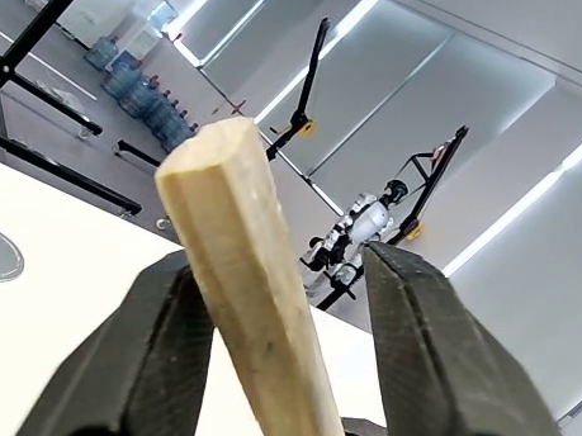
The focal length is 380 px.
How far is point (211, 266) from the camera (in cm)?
6.8
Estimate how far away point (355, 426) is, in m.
0.139
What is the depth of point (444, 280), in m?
0.071
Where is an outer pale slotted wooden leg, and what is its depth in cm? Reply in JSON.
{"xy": [214, 180], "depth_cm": 6.3}
